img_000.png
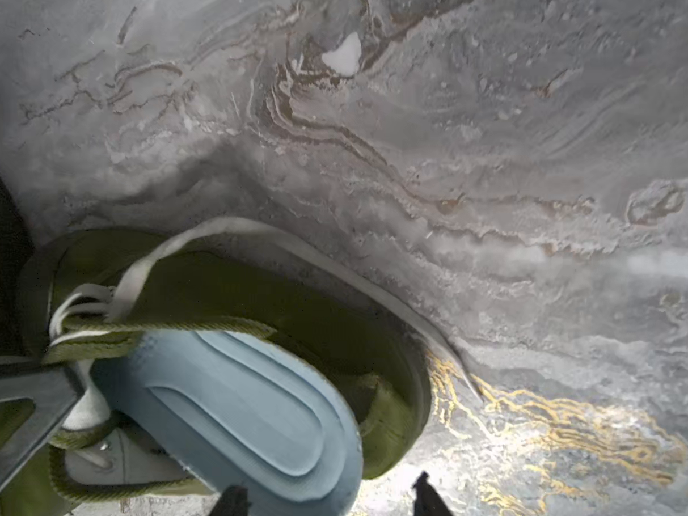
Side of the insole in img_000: left.
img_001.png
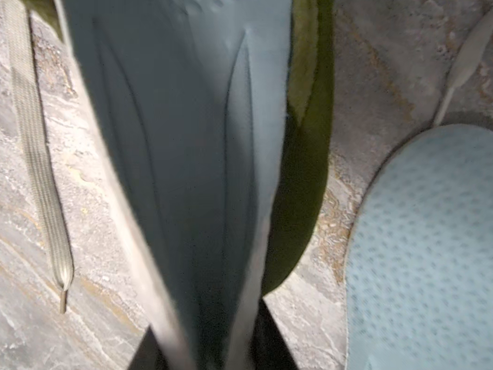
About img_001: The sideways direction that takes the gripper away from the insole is left.
